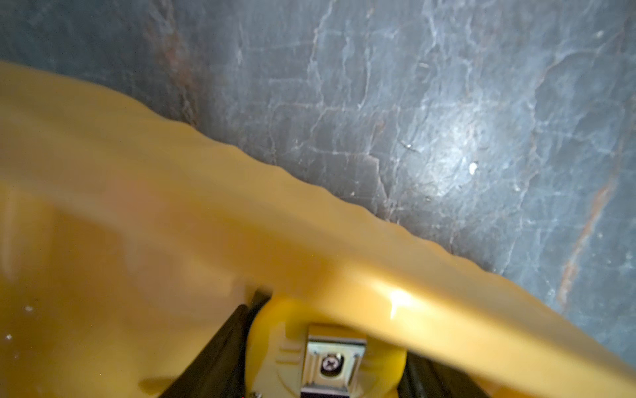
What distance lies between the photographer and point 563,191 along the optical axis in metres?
0.09

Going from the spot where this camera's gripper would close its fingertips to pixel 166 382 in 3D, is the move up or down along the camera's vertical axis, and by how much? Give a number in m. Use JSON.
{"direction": "down", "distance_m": 0.037}

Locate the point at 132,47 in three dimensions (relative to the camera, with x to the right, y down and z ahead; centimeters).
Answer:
(-6.0, -4.3, 7.0)

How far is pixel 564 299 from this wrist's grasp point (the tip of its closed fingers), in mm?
110

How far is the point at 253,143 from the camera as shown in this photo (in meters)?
0.08

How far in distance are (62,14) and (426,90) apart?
116 millimetres

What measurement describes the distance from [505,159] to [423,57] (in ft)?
0.15

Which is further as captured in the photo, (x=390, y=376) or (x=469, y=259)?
(x=469, y=259)

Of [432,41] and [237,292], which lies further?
[237,292]

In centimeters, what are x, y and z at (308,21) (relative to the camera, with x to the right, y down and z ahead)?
(-0.4, -5.0, 6.9)

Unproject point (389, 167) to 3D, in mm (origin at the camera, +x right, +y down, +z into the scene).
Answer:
(25, -9, 83)

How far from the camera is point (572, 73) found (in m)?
0.07

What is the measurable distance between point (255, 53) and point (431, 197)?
0.08 meters

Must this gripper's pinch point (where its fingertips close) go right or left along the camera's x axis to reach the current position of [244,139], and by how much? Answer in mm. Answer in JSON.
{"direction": "left", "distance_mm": 27}

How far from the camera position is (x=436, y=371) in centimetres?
6.2

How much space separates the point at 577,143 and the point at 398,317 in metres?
0.09

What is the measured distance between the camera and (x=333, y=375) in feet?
0.22

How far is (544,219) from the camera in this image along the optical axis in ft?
0.29

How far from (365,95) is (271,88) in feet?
0.10

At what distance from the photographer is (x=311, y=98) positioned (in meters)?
0.08

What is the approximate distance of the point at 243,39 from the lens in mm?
70

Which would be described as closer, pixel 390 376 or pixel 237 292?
pixel 390 376

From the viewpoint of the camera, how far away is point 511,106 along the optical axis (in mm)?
78

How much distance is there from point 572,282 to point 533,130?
2.78 inches

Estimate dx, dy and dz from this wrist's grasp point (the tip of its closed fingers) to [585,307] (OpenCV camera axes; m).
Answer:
(0.121, -0.001, 0.007)
